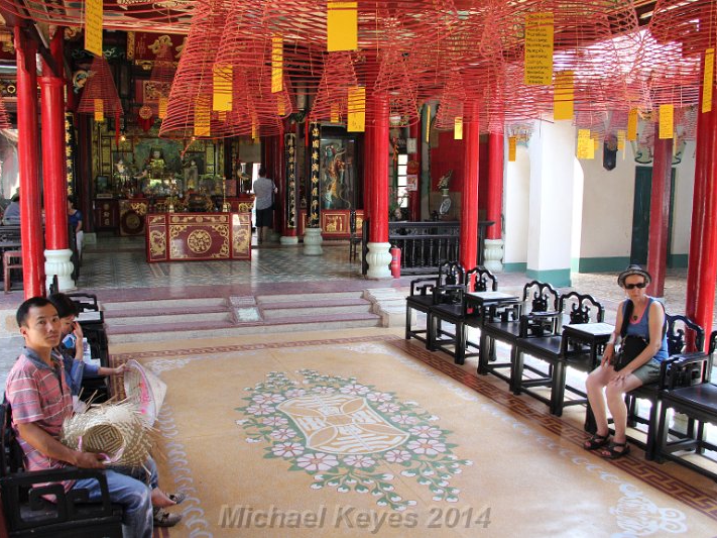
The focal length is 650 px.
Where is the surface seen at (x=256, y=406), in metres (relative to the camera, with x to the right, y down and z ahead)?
(-0.71, 0.95, 4.49)

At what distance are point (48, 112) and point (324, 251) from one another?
18.5 feet

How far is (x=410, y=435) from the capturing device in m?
4.00

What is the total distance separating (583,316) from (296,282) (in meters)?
4.38

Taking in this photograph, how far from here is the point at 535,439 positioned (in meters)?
3.98

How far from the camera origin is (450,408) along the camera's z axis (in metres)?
4.52

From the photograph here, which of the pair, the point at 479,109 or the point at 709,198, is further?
the point at 479,109

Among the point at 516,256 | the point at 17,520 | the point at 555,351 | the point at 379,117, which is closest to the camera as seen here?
the point at 17,520

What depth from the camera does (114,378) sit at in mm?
3932

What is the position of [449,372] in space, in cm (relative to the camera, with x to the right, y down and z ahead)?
(75, 86, 538)

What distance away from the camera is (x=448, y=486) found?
3.34 meters

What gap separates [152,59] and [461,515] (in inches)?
399

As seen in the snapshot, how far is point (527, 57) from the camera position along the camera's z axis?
336 cm

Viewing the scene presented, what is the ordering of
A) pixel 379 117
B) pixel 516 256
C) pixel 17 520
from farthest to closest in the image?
1. pixel 516 256
2. pixel 379 117
3. pixel 17 520

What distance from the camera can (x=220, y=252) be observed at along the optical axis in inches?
401

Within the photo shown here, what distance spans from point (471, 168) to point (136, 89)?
21.1 ft

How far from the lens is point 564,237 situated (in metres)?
9.29

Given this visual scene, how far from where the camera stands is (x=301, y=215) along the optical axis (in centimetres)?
1350

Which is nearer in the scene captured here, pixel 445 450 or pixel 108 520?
pixel 108 520

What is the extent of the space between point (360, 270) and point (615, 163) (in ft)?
16.0

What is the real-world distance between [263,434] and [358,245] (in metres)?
8.81

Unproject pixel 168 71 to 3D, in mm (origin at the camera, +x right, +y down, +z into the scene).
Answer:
(-3014, -3142, 10306)

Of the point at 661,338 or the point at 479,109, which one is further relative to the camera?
the point at 479,109
